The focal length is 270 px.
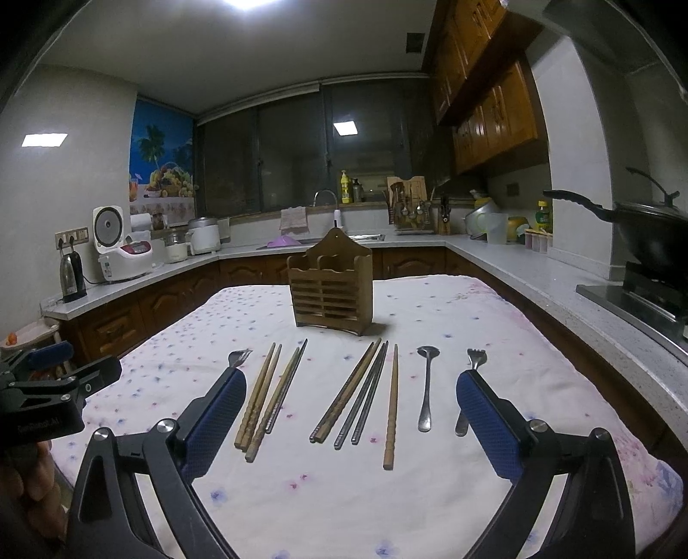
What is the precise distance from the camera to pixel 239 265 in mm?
1592

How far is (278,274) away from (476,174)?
1647mm

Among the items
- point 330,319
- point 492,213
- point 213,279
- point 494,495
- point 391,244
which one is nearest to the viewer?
point 494,495

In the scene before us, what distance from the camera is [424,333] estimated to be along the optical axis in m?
0.444

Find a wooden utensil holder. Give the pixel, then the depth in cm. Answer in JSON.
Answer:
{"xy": [330, 287], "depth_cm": 46.2}

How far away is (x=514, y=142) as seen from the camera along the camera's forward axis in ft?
2.758

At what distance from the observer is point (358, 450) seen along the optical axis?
0.217m

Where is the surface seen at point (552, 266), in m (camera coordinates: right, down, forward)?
(0.642, -0.091, 0.657)

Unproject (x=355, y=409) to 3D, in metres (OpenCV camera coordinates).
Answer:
(0.006, 0.128, 0.277)

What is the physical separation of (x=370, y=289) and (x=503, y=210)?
1.658 m

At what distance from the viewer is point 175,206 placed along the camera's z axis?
6.234 feet

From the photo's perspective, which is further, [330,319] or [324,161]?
[324,161]

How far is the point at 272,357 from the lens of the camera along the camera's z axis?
0.398m

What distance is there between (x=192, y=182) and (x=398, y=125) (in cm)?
198.9

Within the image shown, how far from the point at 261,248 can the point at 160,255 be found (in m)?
0.776

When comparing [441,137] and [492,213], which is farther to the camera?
[441,137]

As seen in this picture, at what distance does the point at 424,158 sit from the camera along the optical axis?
1.883 metres

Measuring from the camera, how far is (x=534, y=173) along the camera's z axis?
3.647 ft

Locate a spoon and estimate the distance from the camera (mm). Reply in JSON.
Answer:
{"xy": [427, 387], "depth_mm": 302}
